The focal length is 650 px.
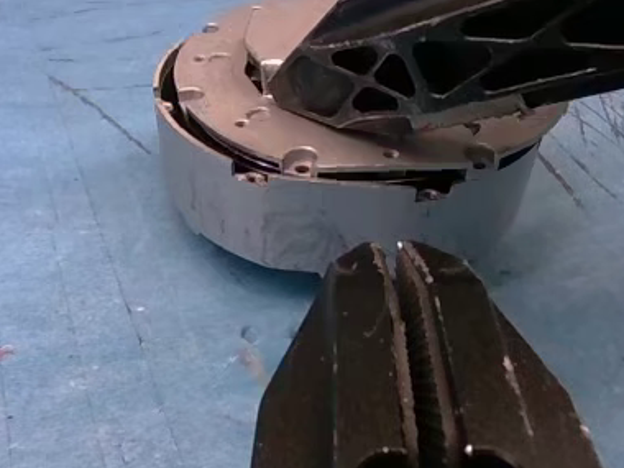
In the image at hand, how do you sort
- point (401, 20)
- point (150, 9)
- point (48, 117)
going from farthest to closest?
point (150, 9)
point (48, 117)
point (401, 20)

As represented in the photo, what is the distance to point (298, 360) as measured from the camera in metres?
0.074

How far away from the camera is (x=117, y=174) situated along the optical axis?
0.597 feet

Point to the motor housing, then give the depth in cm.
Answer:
(304,207), 12.7 cm

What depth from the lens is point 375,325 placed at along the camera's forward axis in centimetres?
7.4

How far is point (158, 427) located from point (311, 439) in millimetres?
65

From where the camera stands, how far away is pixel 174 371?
13.0 cm

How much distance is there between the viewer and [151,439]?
4.65 inches

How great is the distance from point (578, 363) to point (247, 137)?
8.5 cm

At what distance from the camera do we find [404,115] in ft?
0.378

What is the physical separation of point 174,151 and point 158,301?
0.109ft

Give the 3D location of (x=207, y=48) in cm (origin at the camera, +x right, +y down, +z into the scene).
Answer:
(-2.5, -4.5, 15.4)

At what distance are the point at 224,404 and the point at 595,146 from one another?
0.151m

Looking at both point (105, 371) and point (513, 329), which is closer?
point (513, 329)

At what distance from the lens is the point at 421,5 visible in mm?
98

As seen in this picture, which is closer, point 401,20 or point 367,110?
point 401,20

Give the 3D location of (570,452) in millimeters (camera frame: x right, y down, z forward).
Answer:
(25, 21, 61)

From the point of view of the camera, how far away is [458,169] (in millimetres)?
125
